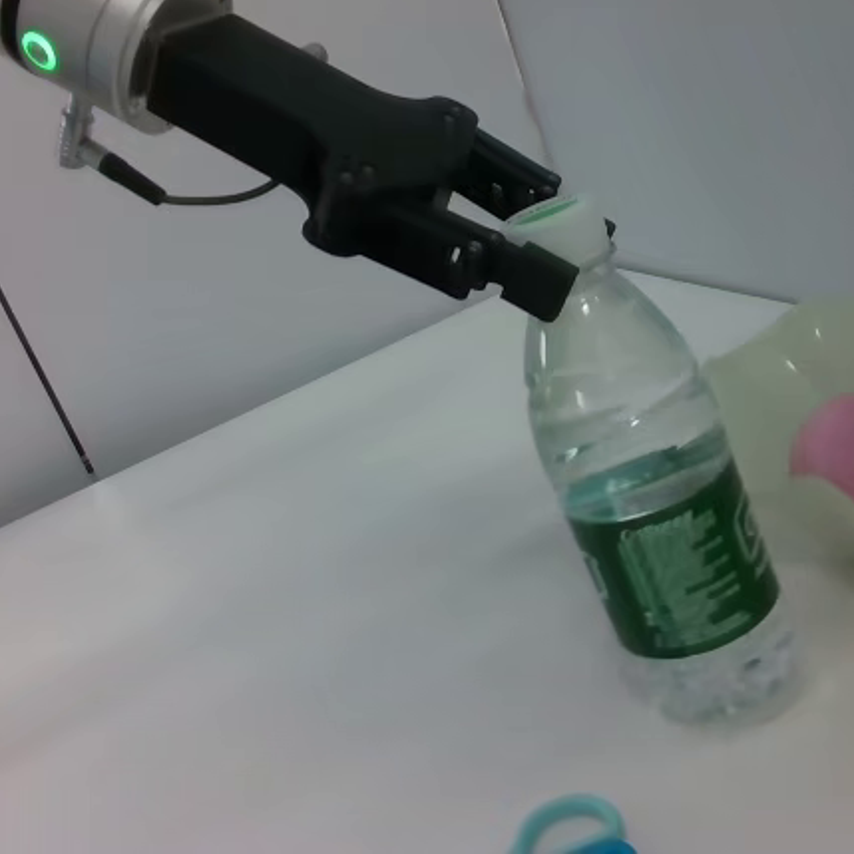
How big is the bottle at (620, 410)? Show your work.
Physical size: about 18.6 cm
Opposite edges: (539, 205), (739, 713)
Size in pixels = sqrt((739 - 539)^2 + (713 - 205)^2) = 546 px
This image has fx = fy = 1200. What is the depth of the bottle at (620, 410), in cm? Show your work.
Depth = focal length * physical size / size in pixels = 1200 * 18.6 / 546 = 40.9 cm
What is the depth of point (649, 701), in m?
0.432
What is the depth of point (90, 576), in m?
0.697
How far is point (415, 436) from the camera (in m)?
0.735
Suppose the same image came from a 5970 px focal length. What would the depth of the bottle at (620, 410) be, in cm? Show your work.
Depth = focal length * physical size / size in pixels = 5970 * 18.6 / 546 = 203.4 cm
